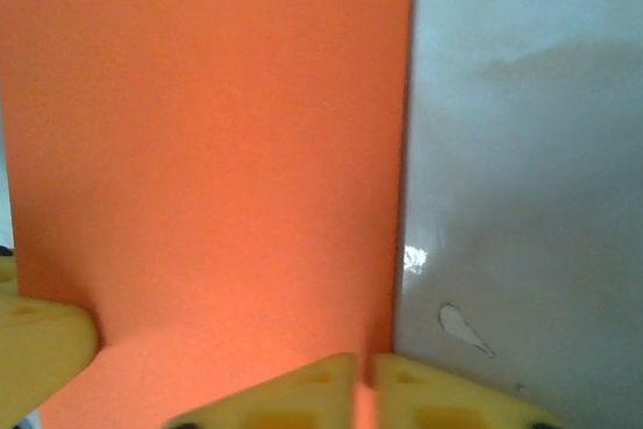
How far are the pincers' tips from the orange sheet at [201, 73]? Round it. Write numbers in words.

Seven centimetres

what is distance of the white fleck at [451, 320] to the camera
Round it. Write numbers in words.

Eight centimetres

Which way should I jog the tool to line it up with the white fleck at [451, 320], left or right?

Right

